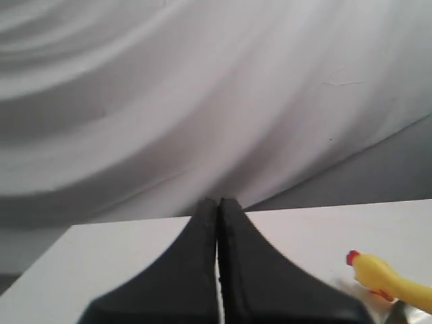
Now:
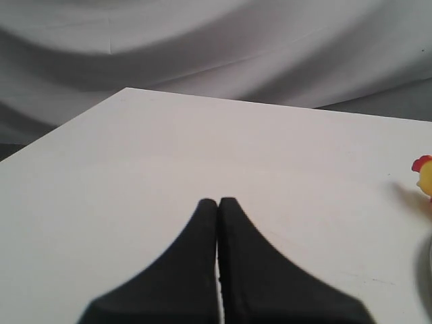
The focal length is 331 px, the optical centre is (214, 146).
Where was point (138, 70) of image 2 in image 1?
[83, 200]
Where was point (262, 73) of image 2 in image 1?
[203, 181]
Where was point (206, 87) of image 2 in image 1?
[154, 203]
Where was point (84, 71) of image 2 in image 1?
[26, 212]
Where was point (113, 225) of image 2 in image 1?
out of view
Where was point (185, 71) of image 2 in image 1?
[131, 192]
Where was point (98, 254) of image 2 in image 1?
out of view
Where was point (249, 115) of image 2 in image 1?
hidden
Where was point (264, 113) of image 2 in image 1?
hidden
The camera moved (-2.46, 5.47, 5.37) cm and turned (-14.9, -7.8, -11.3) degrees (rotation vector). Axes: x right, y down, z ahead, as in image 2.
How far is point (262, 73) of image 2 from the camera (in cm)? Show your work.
Same point in image 1: (203, 181)
Lens distortion: small
With the camera's turn undone = (203, 181) rotated by (14.9, 7.8, 11.3) degrees = (250, 96)
Parallax in y = 96 - 73 = 23 px
Pixels from centre = 96 - 146 = -50 px
Depth = (focal length * move down - pixels from centre * move ahead) / parallax = (331 * 5.47 - (-50) * 5.37) / 23 = (1810.57 - (-268.5)) / 23 = 2079.07 / 23 = 90.4 cm
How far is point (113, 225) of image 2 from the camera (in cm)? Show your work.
Same point in image 1: out of view, so can't triangulate
Estimated depth ~ 39.1 cm
